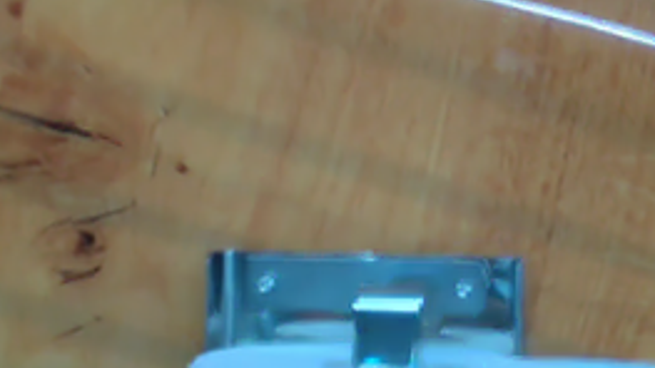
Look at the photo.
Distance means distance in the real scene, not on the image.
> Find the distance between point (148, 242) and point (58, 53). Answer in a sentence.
My estimate is 0.068 m.
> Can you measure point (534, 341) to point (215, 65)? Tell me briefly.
Around 0.140 m.
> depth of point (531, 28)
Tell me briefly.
About 0.373 m.
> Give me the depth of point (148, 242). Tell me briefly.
Estimated at 0.377 m.
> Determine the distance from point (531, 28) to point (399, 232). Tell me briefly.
0.081 m or so.
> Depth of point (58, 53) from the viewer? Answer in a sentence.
It's 0.382 m away.
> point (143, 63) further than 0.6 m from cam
no
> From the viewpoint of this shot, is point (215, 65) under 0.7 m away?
yes
